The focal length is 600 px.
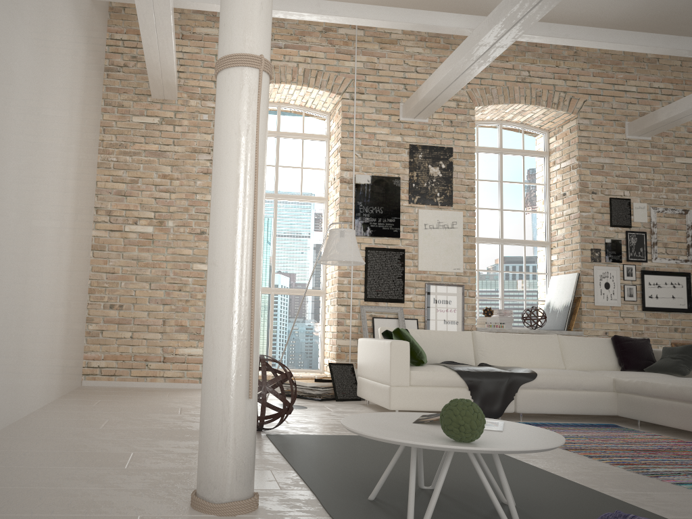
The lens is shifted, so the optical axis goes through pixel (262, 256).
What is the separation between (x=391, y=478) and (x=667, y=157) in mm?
7449

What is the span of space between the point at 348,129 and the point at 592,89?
11.3 feet

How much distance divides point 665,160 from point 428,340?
188 inches

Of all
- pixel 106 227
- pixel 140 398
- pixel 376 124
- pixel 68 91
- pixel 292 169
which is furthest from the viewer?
pixel 292 169

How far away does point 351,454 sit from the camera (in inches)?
141

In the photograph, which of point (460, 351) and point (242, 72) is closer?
point (242, 72)

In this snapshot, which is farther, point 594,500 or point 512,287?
point 512,287

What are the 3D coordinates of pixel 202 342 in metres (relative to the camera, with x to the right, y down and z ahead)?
(-0.72, 1.02, 7.15)

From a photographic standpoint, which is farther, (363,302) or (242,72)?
(363,302)

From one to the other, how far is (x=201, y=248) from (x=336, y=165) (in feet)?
6.82

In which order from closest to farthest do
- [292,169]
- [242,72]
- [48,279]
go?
[242,72] → [48,279] → [292,169]

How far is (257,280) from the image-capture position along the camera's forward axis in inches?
100

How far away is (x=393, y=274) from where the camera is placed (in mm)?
7502

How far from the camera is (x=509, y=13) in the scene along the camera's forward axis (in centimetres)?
517

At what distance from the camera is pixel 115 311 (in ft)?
23.2

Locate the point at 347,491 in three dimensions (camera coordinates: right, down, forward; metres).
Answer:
(0.39, 1.08, 2.75)

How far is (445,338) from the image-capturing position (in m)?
6.16

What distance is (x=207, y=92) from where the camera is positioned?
24.6ft

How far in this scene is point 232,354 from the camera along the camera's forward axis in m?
2.46

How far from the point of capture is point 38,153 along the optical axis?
4.61 m

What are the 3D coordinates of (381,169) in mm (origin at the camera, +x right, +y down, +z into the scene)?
(1507, -1108, 7662)

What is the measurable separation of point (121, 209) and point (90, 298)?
1120 millimetres

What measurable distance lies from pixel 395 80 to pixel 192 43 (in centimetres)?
265
